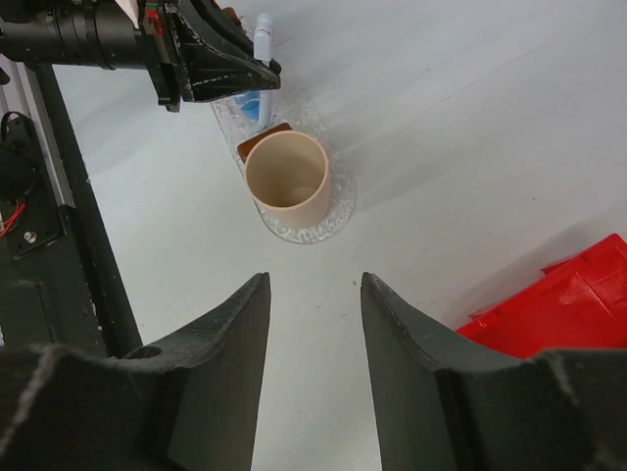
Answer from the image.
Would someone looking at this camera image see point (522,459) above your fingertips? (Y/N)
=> N
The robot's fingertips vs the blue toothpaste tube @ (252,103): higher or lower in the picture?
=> lower
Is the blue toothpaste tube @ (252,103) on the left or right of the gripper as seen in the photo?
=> left
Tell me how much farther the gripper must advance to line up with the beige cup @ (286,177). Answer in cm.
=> 23.5cm
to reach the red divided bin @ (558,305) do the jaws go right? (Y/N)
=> Y
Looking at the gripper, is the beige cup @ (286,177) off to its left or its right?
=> left
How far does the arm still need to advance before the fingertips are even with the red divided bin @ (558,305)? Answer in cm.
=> 10.9cm
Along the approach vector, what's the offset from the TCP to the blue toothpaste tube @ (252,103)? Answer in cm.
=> 31.8cm
